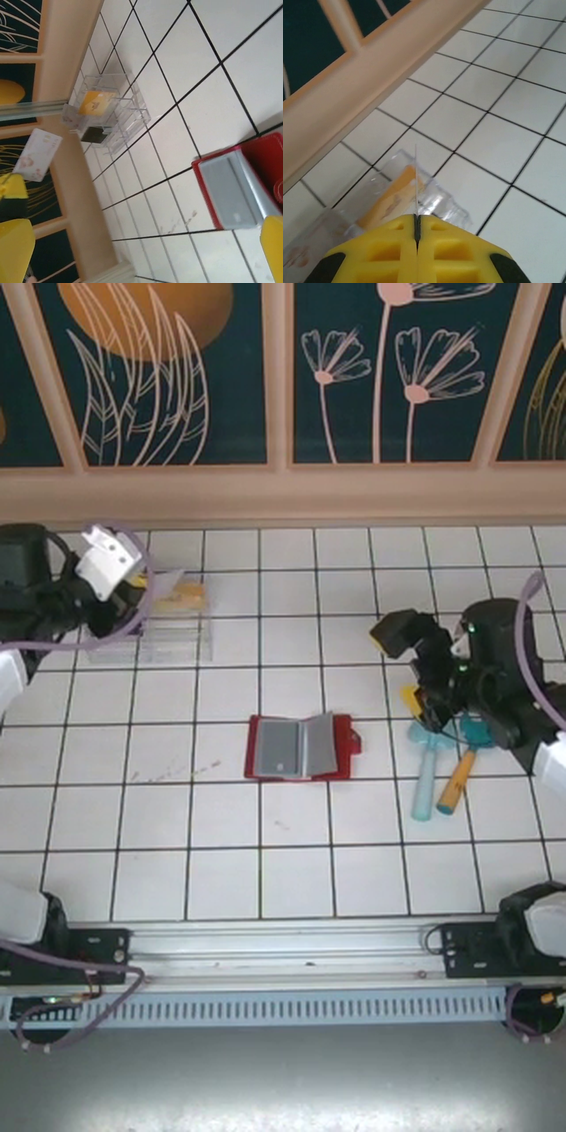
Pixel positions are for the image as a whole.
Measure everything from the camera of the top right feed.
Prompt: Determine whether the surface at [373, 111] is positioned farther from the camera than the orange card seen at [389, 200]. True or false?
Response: True

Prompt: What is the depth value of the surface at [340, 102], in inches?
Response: 18.0 in

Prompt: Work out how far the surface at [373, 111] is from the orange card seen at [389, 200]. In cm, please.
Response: 25.7 cm

